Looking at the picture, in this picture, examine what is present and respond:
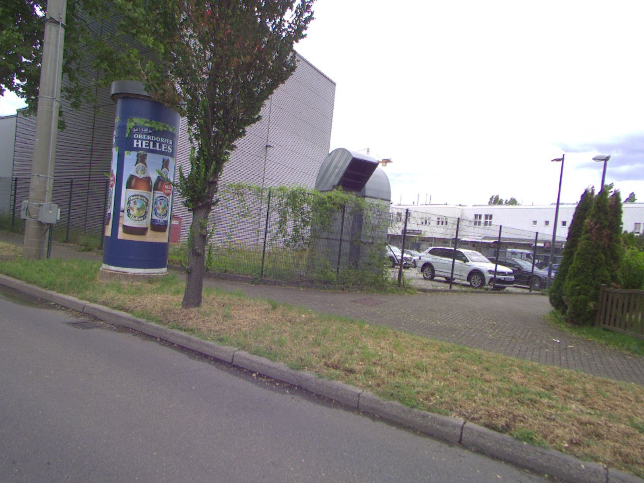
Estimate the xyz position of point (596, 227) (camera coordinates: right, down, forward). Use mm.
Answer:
(6646, -321, 9719)

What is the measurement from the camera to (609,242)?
963cm

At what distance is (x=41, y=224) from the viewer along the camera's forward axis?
34.3ft

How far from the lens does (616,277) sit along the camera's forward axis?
9.47 meters

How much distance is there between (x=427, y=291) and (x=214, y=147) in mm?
9506

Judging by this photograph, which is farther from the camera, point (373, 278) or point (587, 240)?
point (373, 278)

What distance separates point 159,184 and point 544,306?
1271 cm

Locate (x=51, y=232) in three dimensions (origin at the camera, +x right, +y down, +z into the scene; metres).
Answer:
(-7.41, -0.25, 10.79)

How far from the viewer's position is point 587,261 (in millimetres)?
9683

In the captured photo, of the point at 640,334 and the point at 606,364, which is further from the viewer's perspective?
the point at 640,334

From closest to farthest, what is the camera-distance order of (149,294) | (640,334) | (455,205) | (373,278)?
1. (149,294)
2. (640,334)
3. (373,278)
4. (455,205)

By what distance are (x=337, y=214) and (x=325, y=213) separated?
1.29ft

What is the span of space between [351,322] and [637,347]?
5663 mm

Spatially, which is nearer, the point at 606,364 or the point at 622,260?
the point at 606,364

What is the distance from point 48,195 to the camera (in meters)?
10.5

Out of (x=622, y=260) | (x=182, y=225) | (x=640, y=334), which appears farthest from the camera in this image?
(x=182, y=225)

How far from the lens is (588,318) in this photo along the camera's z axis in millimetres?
9541

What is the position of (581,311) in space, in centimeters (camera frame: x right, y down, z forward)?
(624, 163, 959)

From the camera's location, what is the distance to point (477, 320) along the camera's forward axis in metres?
9.61

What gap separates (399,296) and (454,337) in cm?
479

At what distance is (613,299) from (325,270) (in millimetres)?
7129

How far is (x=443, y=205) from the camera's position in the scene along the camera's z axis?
261ft

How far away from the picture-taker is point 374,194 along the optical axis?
13.9 meters
